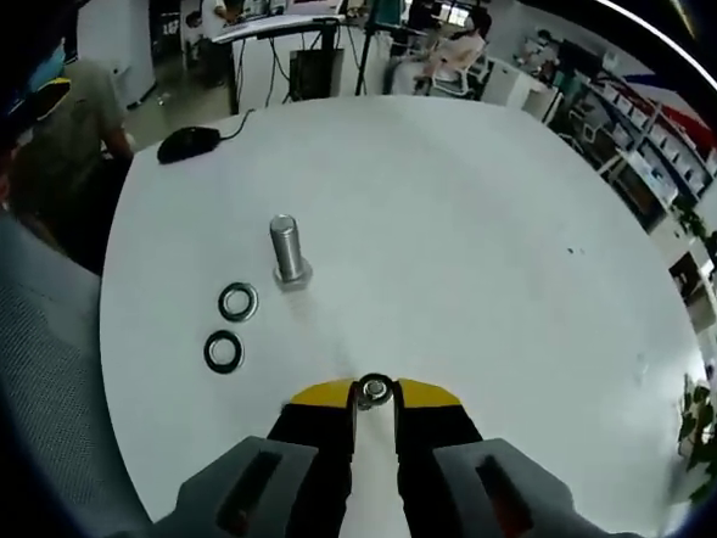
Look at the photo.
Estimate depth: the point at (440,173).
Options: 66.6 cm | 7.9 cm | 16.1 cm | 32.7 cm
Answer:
32.7 cm
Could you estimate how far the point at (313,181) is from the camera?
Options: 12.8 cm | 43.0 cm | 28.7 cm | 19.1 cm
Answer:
28.7 cm
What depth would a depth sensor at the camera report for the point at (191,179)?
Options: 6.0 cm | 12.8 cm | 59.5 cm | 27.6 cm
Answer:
27.6 cm
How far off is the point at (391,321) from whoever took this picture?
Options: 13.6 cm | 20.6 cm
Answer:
20.6 cm
